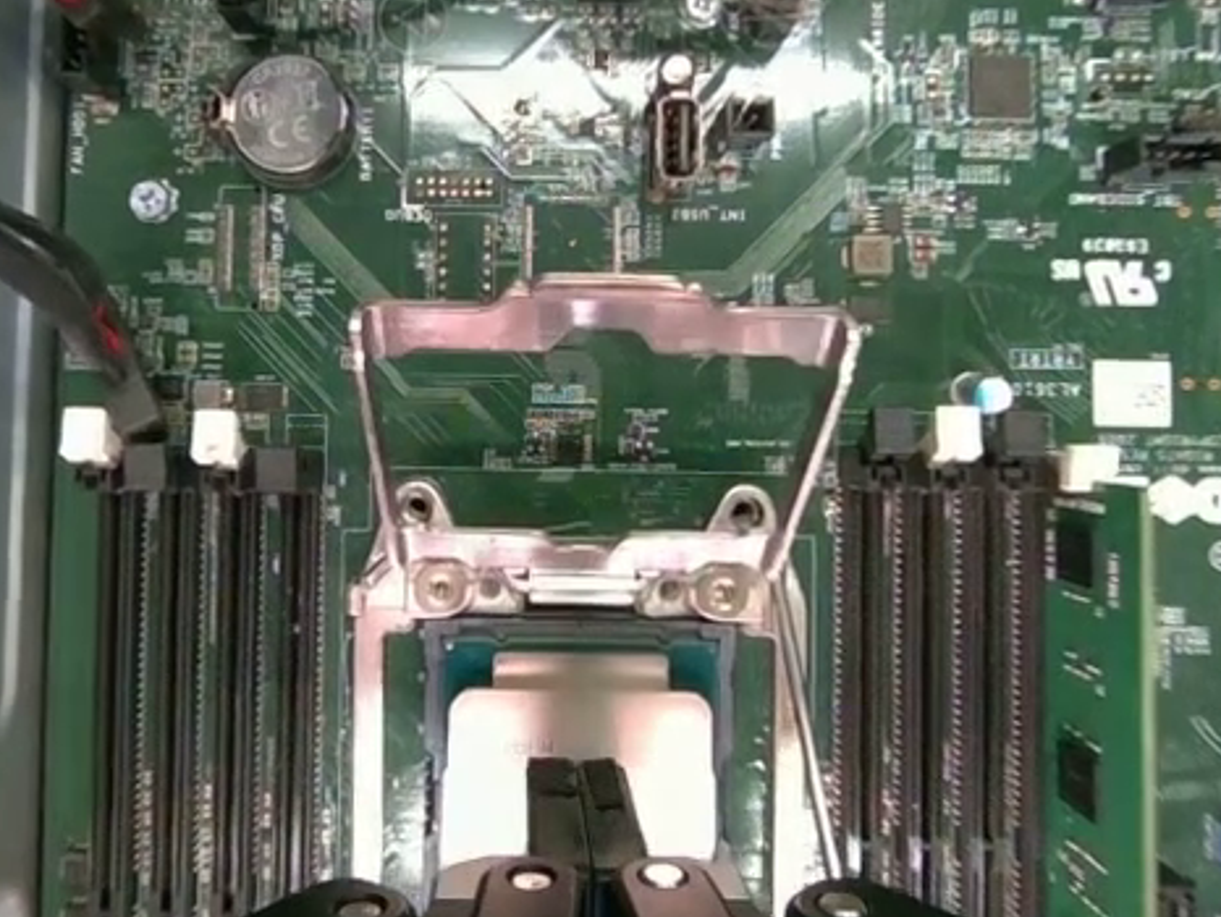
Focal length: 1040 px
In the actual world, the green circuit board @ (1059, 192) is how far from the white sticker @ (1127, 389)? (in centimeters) approx. 4 cm
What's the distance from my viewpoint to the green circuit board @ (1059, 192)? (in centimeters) approx. 18 cm
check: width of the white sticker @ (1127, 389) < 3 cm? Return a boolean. true
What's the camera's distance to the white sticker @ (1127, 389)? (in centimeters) approx. 18 cm
